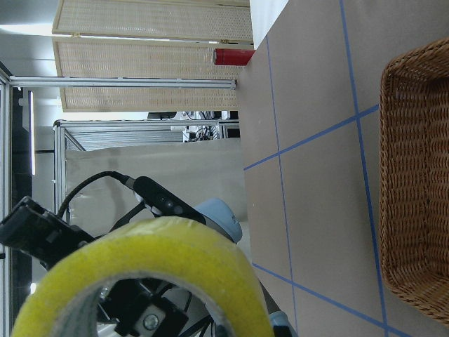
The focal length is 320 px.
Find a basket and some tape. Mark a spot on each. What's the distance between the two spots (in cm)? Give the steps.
Basket: pixel (414, 226), depth ≈ 48.3 cm
Tape: pixel (173, 249), depth ≈ 10.6 cm
Offset across the image ≈ 30.6 cm
Depth offset = 48.3 − 10.6 = 37.7 cm
Distance = √(offset across the image² + depth offset²) = √(30.6² + 37.7²) = 48.6 cm
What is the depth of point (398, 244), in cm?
48.8
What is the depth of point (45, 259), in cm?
21.9
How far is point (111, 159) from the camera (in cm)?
189.3
